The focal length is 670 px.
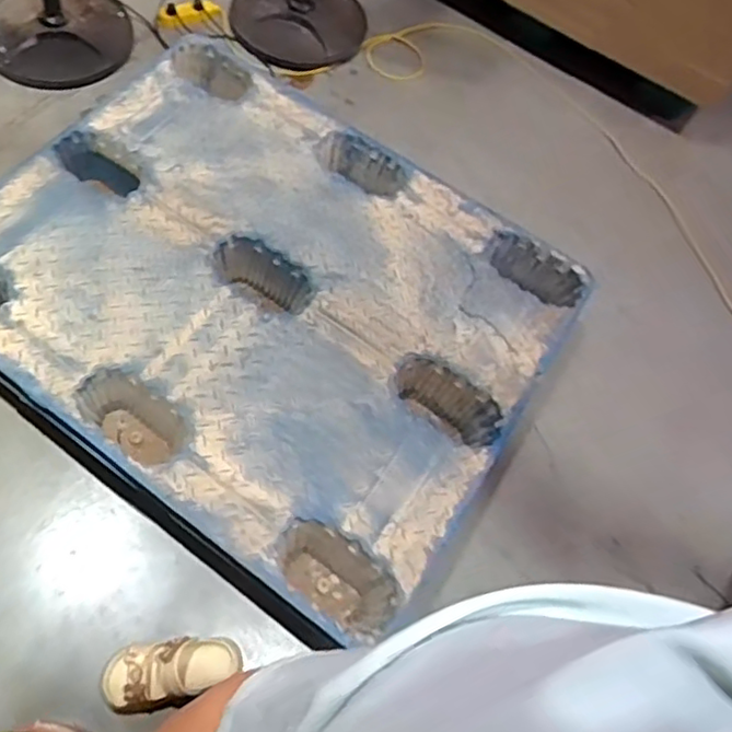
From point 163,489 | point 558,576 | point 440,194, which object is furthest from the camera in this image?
point 440,194

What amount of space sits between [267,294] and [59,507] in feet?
2.04

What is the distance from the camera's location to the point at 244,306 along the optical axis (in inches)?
52.18

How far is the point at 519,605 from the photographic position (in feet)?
0.90

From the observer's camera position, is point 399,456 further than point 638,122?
No

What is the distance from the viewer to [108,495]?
1.27m

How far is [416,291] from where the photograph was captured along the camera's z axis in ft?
4.67

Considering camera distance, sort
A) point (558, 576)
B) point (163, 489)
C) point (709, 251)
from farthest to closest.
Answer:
point (709, 251) > point (558, 576) > point (163, 489)

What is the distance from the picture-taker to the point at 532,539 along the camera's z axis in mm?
1400

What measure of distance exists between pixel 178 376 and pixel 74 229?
401 mm

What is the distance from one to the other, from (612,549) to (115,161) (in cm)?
132.1

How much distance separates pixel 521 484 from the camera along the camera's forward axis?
141.4cm

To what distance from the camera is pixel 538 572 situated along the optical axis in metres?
1.38

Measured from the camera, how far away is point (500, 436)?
4.273ft

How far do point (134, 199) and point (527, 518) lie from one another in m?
1.05

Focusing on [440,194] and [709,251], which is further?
[709,251]

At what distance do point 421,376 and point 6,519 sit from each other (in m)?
0.87

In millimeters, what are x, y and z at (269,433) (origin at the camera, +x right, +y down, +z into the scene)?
(-182, 124, 1232)

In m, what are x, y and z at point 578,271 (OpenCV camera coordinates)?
(0.431, -0.200, 1.467)

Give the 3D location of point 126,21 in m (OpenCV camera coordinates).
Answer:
(-0.658, -0.949, 1.707)

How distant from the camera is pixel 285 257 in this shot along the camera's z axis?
1406mm

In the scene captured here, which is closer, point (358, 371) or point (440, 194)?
point (358, 371)

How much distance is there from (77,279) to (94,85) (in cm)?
78.9
